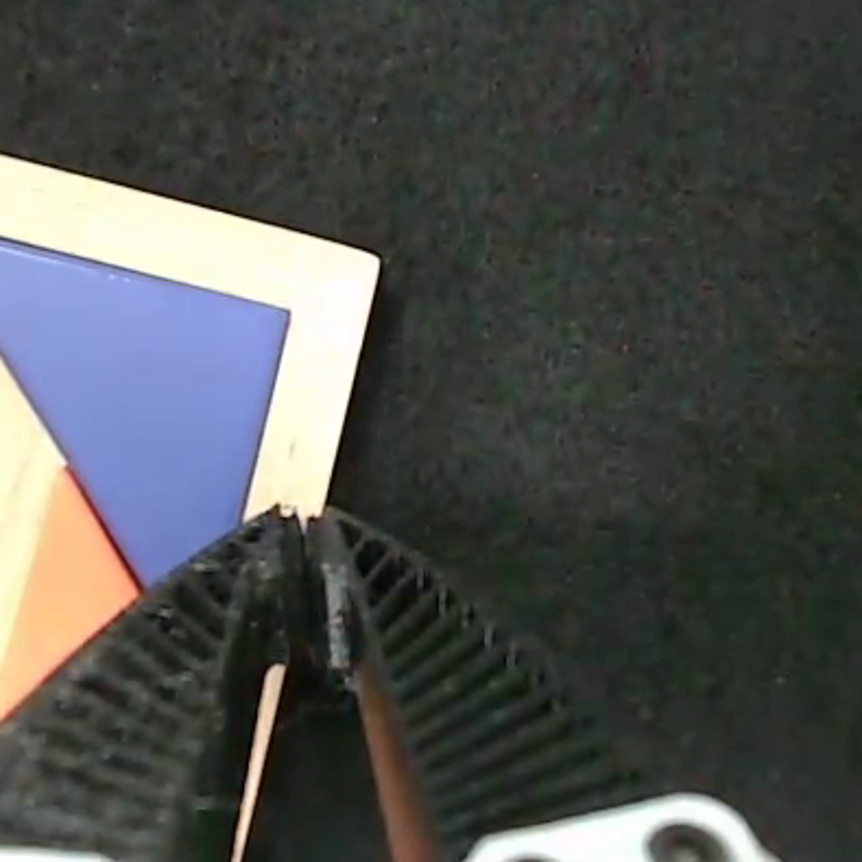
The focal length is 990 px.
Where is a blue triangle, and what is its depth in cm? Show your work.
Position in the image: (149, 378)
Edge pixels: (32, 407), (218, 293)
Size in the image = √((218 - 32)² + (407 - 293)²) = 218 px
Actual size ≈ 2.9 cm
Depth = focal length × actual size / size in the image = 990 × 2.9 / 218 = 13.2 cm
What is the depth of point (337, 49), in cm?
14.3
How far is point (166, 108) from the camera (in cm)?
14.1
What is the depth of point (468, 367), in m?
0.143
